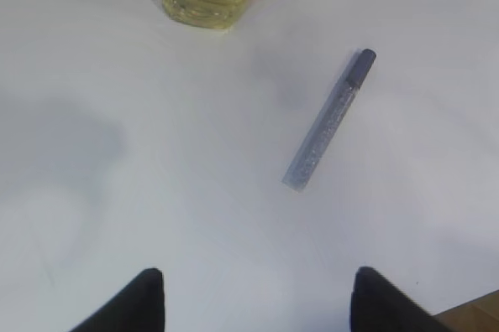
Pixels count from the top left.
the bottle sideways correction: left by 3 centimetres
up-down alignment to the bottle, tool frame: up by 8 centimetres
